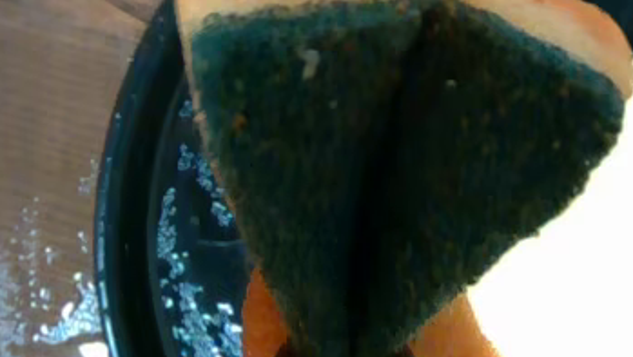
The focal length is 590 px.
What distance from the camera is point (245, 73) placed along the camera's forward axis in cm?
7.1

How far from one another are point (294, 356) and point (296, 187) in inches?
0.86

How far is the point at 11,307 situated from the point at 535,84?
23.8 centimetres

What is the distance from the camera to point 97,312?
0.248m

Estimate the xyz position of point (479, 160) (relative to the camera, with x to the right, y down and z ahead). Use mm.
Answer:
(21, -2, 74)

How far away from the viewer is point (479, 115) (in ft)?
0.239

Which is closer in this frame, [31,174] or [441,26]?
[441,26]

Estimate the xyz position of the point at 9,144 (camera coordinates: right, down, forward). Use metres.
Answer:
(-0.121, -0.014, 0.238)

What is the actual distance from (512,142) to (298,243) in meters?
0.030

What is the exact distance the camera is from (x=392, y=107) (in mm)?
78

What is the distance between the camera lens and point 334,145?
7.7 centimetres

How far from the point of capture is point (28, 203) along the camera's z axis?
24.1 centimetres

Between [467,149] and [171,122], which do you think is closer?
[467,149]

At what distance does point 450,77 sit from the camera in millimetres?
74

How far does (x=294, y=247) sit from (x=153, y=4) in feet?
0.620

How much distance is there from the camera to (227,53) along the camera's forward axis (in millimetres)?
70

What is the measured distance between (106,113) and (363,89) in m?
0.189

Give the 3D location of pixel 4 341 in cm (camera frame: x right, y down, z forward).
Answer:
(-12.6, 6.6, 24.6)

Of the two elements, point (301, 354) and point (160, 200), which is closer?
point (301, 354)

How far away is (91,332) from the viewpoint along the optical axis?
249 millimetres

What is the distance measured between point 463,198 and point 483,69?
0.016 metres
